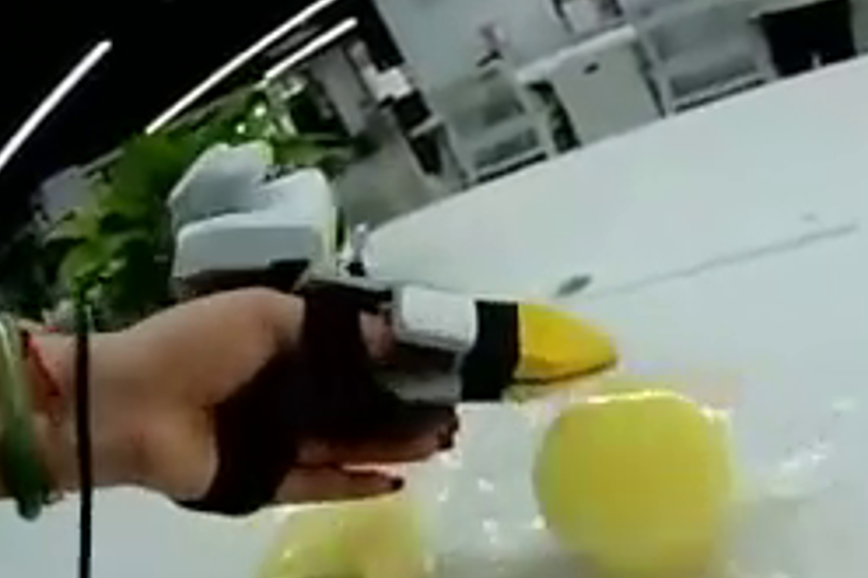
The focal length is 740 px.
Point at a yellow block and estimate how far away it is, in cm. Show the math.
Location: (635, 488)
Edge pixels: (537, 497), (733, 497)
Size in the image = 733 - 537 = 196 px
True size ≈ 8.0 cm
Depth = focal length * true size / size in the image = 740 * 8.0 / 196 = 30.2 cm
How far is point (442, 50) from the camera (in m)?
4.98
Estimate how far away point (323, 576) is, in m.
0.35
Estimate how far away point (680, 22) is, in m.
2.88
